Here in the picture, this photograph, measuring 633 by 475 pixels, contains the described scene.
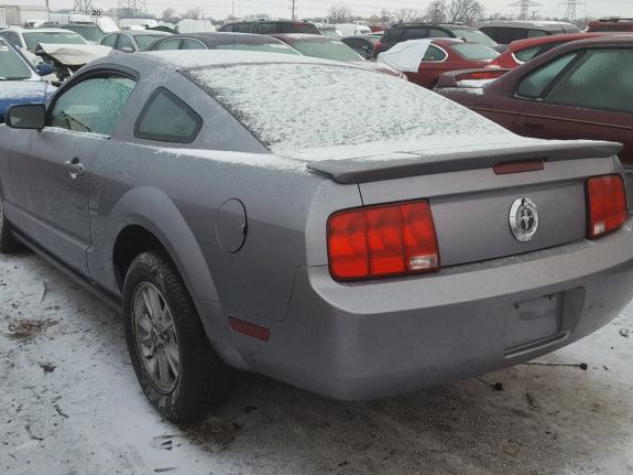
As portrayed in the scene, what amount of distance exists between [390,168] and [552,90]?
147 inches

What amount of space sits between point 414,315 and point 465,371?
0.32 metres

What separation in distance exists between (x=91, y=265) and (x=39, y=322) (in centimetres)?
65

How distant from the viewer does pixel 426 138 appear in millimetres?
2856

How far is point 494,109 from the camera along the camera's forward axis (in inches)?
231

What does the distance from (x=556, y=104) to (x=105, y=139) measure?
348cm

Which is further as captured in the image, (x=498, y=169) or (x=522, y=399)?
(x=522, y=399)

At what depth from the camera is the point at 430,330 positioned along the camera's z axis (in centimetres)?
223

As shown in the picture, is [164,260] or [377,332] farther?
[164,260]

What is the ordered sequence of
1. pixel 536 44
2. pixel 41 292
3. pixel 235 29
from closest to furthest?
1. pixel 41 292
2. pixel 536 44
3. pixel 235 29

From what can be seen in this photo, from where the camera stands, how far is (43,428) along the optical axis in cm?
282

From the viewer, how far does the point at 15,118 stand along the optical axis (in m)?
4.07

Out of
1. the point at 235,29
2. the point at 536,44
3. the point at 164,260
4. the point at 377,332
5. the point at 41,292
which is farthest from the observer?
the point at 235,29

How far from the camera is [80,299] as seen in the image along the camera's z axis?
421 centimetres

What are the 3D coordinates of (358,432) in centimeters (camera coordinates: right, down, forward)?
(16, 76, 285)

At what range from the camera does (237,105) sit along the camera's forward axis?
2838mm

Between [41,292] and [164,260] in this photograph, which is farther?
[41,292]

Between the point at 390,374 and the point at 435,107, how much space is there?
1486mm

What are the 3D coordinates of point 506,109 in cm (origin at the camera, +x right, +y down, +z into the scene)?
(151, -101, 576)

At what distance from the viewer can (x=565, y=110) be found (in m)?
5.29

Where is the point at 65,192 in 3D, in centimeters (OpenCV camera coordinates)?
(-126, -23, 364)

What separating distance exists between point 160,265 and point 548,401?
5.66ft

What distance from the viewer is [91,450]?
2681 mm
